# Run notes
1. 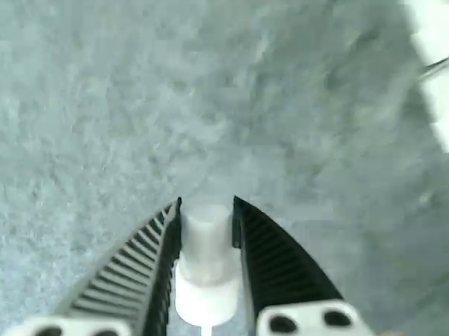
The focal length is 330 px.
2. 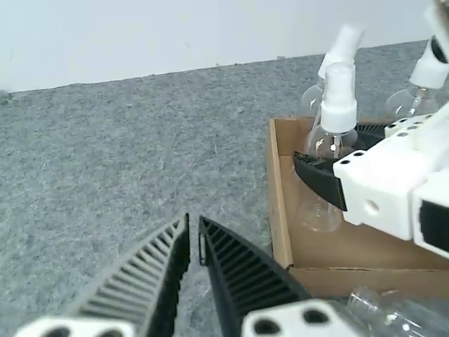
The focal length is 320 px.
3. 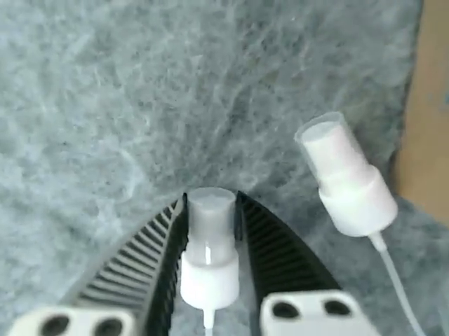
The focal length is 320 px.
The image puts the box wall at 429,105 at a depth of 96 millimeters.
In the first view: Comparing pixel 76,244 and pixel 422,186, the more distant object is pixel 76,244.
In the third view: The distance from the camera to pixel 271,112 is 114 millimeters.
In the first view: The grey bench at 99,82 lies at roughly 179 millimeters from the camera.
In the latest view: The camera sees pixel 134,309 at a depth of 76 millimeters.
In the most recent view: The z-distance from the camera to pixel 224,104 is 114 millimeters.
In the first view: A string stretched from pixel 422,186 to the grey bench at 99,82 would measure 179 millimeters.
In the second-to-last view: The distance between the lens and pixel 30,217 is 311 millimeters.
